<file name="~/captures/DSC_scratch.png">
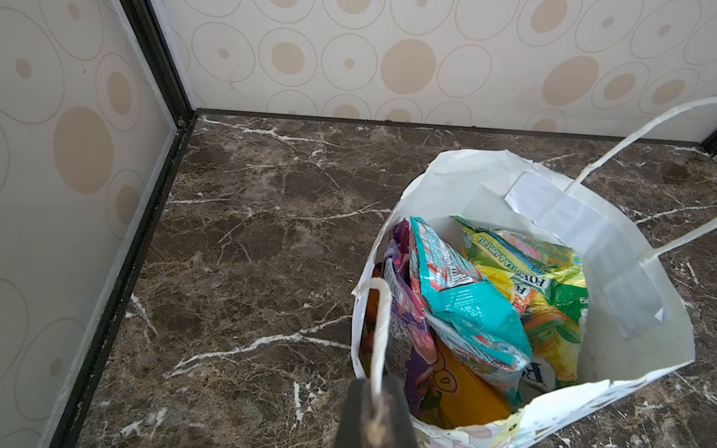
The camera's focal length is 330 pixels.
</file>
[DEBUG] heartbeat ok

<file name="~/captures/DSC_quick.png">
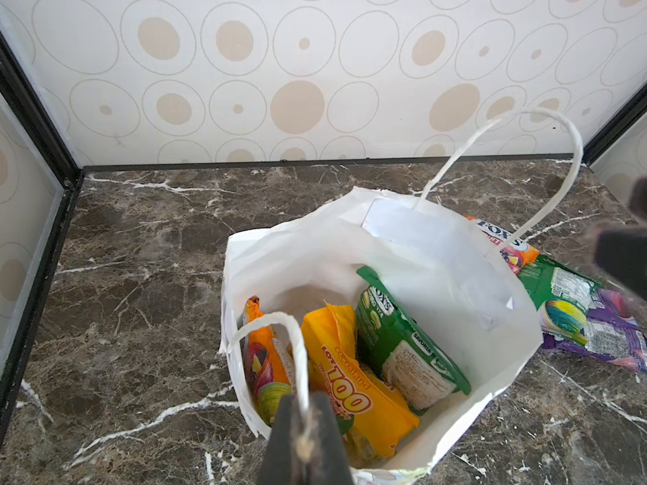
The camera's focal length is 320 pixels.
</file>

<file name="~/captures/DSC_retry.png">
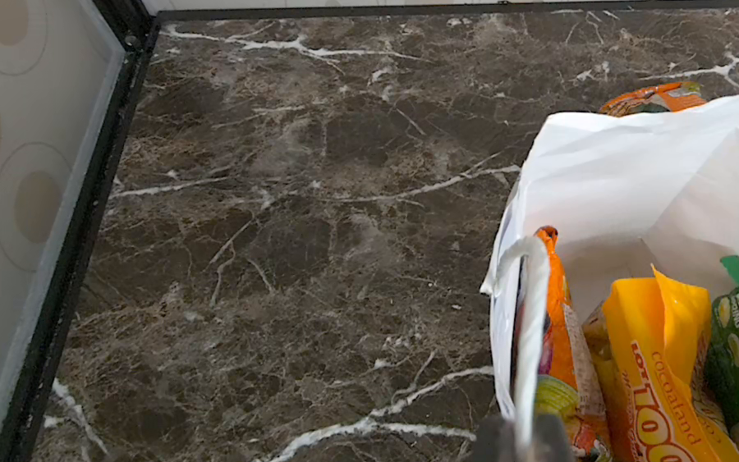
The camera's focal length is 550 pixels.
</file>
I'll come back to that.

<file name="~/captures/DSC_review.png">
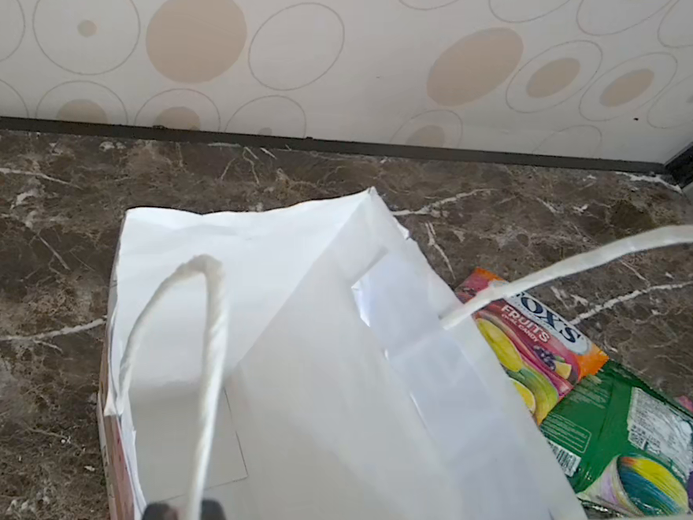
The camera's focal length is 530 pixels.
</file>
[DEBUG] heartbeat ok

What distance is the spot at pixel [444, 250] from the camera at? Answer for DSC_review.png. The photo places the spot at pixel [444, 250] at a depth of 65.4 cm.
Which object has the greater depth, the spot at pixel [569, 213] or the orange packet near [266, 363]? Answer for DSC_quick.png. Comparing how far the spot at pixel [569, 213] and the orange packet near [266, 363] are from the camera, the farther is the spot at pixel [569, 213].
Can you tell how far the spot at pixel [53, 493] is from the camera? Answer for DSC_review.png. The camera is separated from the spot at pixel [53, 493] by 35.2 cm.
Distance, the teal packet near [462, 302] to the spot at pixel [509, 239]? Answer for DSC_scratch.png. Measured in 3D, the distance from the teal packet near [462, 302] to the spot at pixel [509, 239] is 8.6 cm.
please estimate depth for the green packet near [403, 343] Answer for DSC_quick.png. The green packet near [403, 343] appears at a camera distance of 31.3 cm.
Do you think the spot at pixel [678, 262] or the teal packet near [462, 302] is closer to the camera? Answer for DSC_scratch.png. Looking at the spot at pixel [678, 262] and the teal packet near [462, 302], the camera sits closer to the teal packet near [462, 302].
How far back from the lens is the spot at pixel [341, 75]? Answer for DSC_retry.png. Measured from the camera, the spot at pixel [341, 75] is 58.1 cm away.
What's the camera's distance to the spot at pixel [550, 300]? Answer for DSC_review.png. The distance between the camera and the spot at pixel [550, 300] comes out to 68.3 cm.
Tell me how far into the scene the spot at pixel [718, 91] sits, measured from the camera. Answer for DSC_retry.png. The depth of the spot at pixel [718, 91] is 51.3 cm.
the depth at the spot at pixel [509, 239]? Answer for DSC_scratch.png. Along the camera's viewing axis, the spot at pixel [509, 239] is 28.5 cm out.
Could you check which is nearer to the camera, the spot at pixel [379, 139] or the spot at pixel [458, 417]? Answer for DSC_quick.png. Between the spot at pixel [379, 139] and the spot at pixel [458, 417], the one closer to the camera is the spot at pixel [458, 417].
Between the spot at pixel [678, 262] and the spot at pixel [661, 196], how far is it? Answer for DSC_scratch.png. A straight line from the spot at pixel [661, 196] to the spot at pixel [678, 262] would be 14.8 cm long.
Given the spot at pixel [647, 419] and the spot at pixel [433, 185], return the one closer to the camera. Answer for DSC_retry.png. The spot at pixel [647, 419] and the spot at pixel [433, 185] differ in depth, and the closer of them is the spot at pixel [647, 419].
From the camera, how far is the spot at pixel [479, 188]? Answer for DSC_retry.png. The depth of the spot at pixel [479, 188] is 50.6 cm.
